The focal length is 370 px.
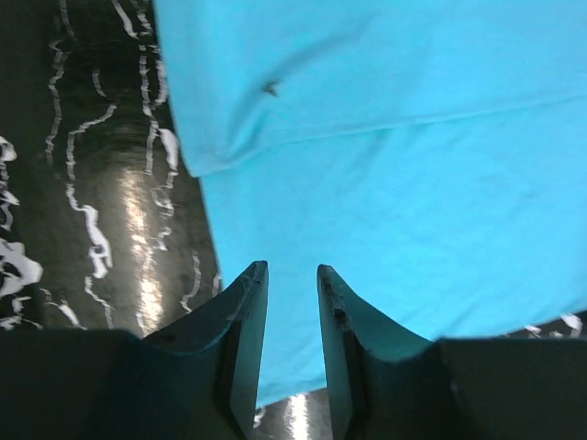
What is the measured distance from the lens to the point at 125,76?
232 mm

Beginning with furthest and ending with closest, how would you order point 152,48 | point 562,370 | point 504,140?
point 504,140 > point 152,48 > point 562,370

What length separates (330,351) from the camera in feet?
0.332

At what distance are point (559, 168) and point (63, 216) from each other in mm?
388

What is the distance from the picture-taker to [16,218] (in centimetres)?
24.1

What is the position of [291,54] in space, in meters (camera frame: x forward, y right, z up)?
(0.243, -0.001, 0.108)

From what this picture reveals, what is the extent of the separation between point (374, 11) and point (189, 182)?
0.171 metres

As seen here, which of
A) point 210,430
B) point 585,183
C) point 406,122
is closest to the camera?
point 210,430

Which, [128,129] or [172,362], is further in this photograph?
[128,129]

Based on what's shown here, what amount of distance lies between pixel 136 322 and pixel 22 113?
0.157 m

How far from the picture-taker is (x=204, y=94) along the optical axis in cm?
23.6

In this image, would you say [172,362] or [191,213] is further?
[191,213]

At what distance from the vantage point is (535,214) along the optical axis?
12.55 inches

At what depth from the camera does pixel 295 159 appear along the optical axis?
0.265m

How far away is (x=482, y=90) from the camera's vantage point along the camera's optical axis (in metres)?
0.277

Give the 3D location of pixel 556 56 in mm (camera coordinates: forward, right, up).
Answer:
(282, 203, 126)

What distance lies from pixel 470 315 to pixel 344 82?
235mm

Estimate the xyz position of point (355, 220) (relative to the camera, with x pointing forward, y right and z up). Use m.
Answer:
(0.287, 0.048, 0.000)

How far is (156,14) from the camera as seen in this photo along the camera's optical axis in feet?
0.744

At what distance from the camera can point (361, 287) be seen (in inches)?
11.96

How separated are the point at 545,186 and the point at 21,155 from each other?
0.395 m

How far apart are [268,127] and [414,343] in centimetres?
20.3

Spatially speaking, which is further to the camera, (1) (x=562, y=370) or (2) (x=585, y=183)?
(2) (x=585, y=183)
